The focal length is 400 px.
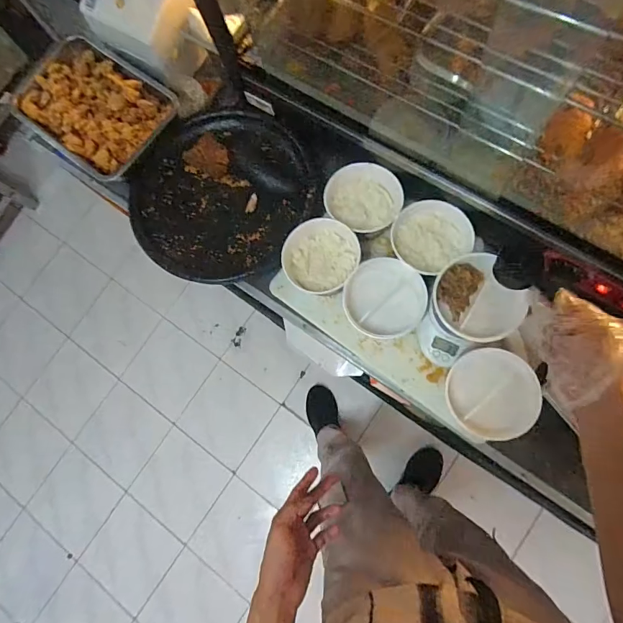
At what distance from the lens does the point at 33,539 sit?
158.6cm

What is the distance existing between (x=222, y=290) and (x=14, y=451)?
1097mm

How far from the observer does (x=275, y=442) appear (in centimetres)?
144.5

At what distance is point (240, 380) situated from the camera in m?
1.518

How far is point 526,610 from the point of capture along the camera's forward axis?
47.4cm

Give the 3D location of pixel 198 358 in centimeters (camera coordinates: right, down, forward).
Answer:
(-44.3, 18.4, 156.9)

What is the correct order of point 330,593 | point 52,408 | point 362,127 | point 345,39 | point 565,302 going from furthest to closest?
point 52,408
point 362,127
point 345,39
point 330,593
point 565,302

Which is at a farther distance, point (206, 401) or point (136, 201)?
point (206, 401)

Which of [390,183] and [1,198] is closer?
[390,183]

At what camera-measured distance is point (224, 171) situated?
76.4cm

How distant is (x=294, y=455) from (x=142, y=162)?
1068mm

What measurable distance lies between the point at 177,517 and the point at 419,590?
1.249 meters

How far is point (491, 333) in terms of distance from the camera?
22.60 inches

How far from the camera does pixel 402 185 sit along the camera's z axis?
66.6 centimetres

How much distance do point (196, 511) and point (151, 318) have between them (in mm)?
750

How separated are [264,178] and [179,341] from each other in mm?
1020

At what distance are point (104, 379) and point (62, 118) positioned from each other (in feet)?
3.694

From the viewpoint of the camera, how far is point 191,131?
30.29 inches

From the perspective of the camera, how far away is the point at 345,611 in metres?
0.512

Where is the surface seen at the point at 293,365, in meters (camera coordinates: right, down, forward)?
(-0.067, 0.196, 1.471)

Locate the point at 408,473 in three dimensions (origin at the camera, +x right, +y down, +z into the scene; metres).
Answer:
(0.323, 0.539, 1.339)

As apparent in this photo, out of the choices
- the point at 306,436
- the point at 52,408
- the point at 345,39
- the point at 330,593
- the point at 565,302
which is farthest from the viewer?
the point at 52,408
